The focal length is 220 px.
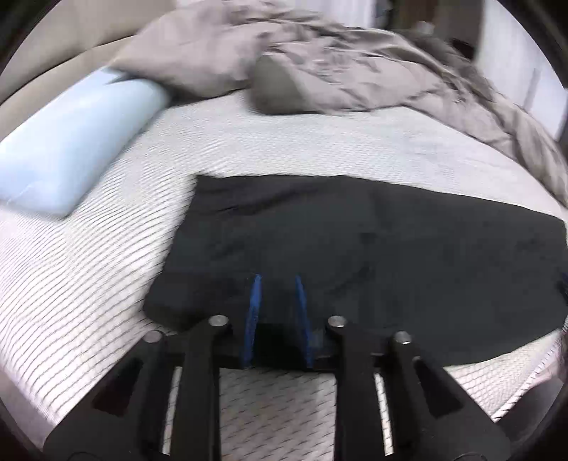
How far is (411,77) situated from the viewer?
1.846ft

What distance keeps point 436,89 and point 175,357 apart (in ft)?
3.305

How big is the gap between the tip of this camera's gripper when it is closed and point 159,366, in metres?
0.087

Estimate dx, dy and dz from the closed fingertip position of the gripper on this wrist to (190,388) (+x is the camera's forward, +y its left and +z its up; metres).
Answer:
(-0.086, 0.024, -0.011)

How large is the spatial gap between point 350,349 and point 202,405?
0.161 ft

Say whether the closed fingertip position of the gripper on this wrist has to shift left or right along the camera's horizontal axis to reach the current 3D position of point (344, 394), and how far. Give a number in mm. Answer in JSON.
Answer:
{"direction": "right", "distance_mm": 19}

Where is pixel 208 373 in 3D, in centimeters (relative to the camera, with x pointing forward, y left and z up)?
(5.1, 2.0, -4.4)

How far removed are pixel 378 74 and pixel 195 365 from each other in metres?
0.848

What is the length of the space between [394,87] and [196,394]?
868mm

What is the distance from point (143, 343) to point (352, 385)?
0.232 ft

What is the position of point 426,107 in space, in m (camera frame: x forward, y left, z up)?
(0.584, -0.557, 0.434)

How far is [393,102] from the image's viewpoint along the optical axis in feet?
1.970

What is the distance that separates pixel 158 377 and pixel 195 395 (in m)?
0.018

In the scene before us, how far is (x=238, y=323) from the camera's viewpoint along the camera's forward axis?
0.079 m

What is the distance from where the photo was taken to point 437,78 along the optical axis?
540 mm

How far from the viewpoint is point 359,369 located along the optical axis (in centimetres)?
5.2

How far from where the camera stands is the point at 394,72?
1.836 ft

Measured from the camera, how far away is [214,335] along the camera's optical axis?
6.8cm

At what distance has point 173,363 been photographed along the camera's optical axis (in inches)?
2.42

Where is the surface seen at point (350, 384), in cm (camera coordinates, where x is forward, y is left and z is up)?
(4.7, -2.1, -4.5)

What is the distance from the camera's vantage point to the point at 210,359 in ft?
0.186
